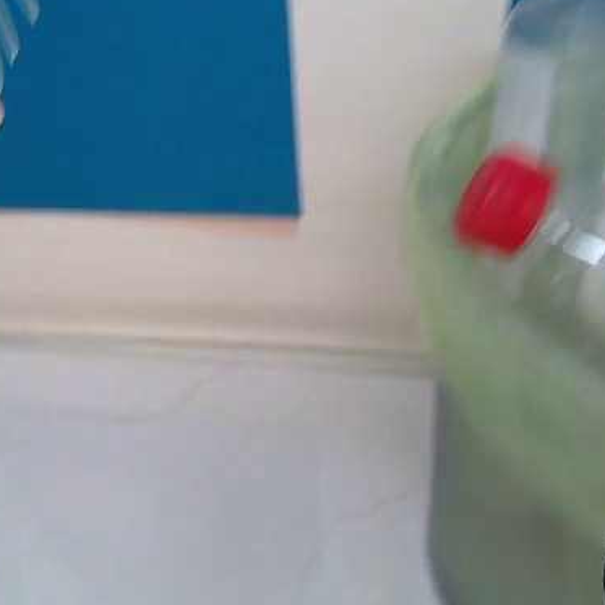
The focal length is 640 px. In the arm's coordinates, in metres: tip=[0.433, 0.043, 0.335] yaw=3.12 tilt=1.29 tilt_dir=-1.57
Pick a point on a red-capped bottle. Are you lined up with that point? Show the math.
Red-capped bottle: pixel (508, 201)
Where the gripper would land if lowered straight down: below the picture
Gap right in the picture ≈ 0.064 m
Gap up in the picture ≈ 0.124 m
Picture right, in the arm's axes = (cos(yaw), sin(yaw)) = (cos(3.12), sin(3.12)) = (-1.000, 0.022)
Picture up, in the arm's axes = (-sin(yaw), cos(yaw)) = (-0.022, -1.000)
Move = gap right · picture right + gap up · picture up = 0.064 · (-1.000, 0.022) + 0.124 · (-0.022, -1.000) = (-0.067, -0.123) m
Target = tip + move = (0.433, 0.043) + (-0.067, -0.123) = (0.366, -0.080) m
Distance to move = √((-0.067)² + (-0.123)²) = 0.140 m
Lined up (within 0.02 m)? 0.140 ≥ 0.02, so no
